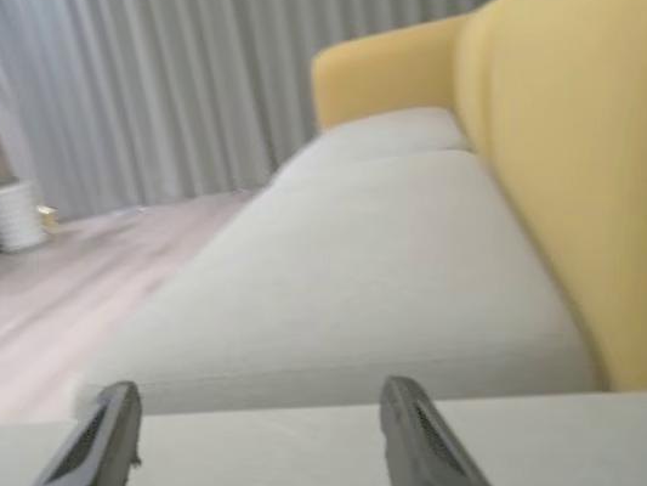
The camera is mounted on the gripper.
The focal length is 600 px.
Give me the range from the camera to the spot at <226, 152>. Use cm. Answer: 398.5 cm
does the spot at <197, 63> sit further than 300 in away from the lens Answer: no
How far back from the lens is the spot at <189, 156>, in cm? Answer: 401.7 cm
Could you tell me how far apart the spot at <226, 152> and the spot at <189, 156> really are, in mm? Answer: 250 mm
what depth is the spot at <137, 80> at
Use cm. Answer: 393.6 cm
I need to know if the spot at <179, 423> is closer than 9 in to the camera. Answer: no
